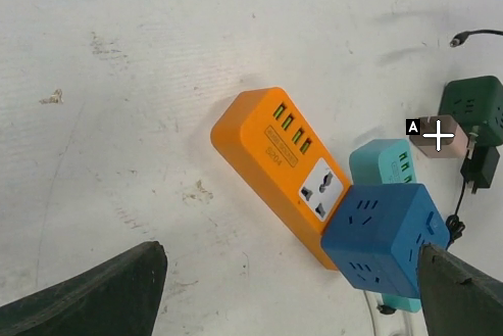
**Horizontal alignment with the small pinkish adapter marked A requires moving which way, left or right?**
Right

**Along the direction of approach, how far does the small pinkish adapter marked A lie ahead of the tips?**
9.3 inches

